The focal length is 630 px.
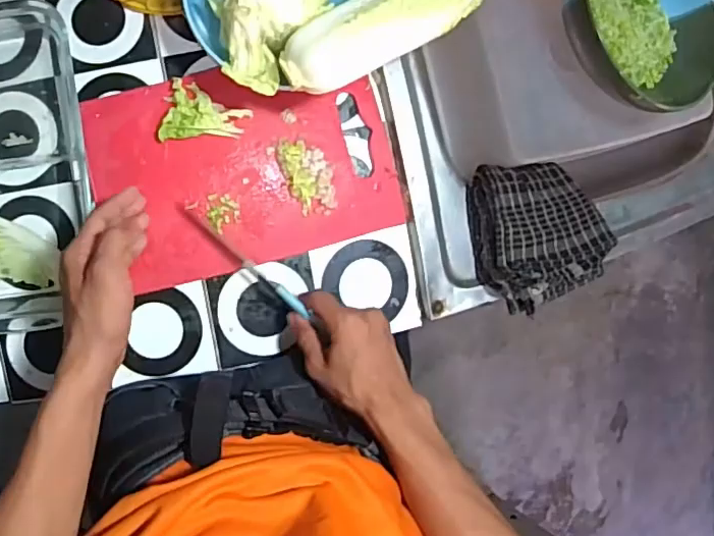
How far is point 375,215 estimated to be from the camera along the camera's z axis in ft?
1.936

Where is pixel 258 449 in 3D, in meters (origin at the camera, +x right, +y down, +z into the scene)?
(-0.065, 0.133, 0.442)

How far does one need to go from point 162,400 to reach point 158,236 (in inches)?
5.88

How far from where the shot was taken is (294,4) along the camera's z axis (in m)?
0.452

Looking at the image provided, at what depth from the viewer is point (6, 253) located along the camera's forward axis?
49.5 cm

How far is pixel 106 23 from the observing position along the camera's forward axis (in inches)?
20.07

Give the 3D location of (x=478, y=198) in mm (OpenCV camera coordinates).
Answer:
(120, -63, 603)

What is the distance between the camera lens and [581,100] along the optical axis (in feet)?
2.013

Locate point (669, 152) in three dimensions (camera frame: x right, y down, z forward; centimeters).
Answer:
(40.8, -11.9, 72.3)

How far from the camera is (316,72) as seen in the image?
0.464 meters

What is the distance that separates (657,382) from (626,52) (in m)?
1.366

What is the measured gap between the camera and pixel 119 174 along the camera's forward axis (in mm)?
521

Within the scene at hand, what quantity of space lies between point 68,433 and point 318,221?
0.290m

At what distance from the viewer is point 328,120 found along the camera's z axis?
1.857ft

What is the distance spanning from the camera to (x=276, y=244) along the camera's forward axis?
564 mm

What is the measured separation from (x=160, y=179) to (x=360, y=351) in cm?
23.0
